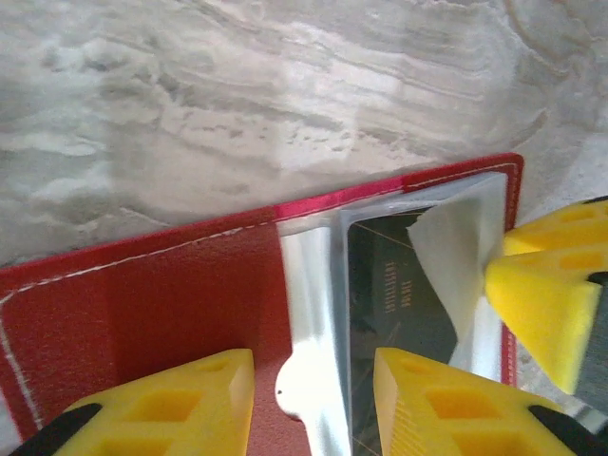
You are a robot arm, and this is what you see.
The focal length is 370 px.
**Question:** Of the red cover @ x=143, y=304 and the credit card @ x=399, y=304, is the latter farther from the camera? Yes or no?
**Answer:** yes

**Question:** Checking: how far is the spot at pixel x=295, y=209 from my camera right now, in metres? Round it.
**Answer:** roughly 0.09 m

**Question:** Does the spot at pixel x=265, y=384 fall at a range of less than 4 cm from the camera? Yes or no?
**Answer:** no

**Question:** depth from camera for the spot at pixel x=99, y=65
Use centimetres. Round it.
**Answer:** roughly 7 cm

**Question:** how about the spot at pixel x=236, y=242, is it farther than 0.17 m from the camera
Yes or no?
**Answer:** no

